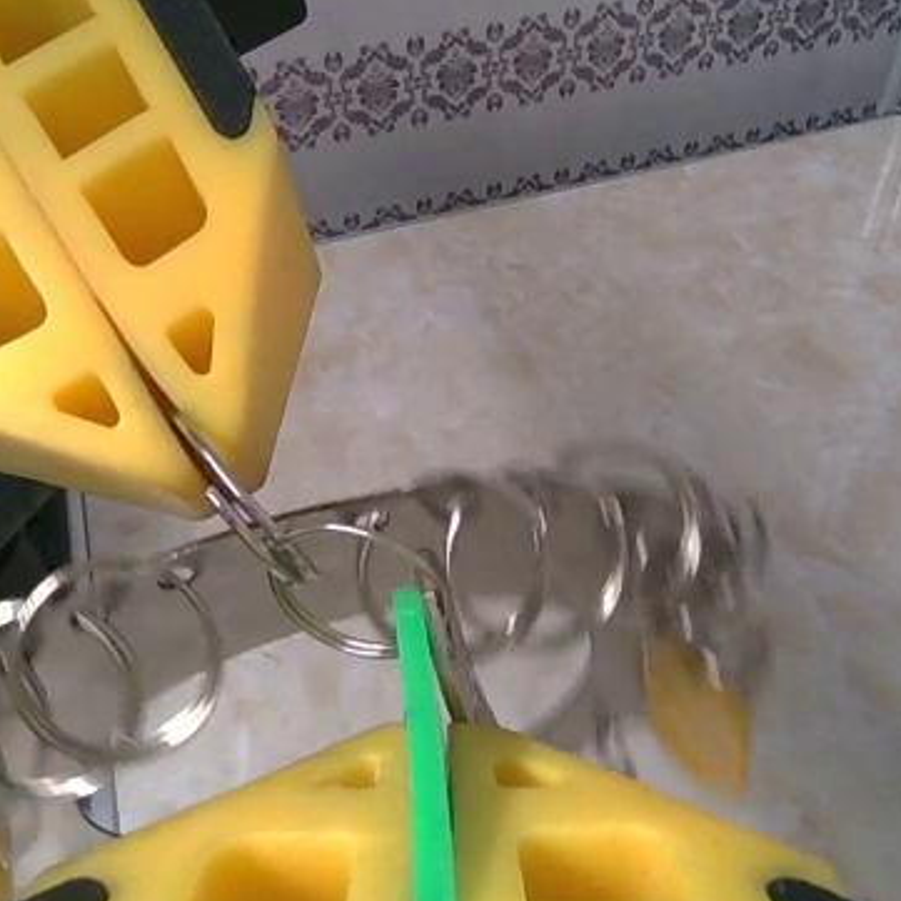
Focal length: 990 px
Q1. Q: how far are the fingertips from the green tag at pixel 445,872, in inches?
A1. ~1.2 in

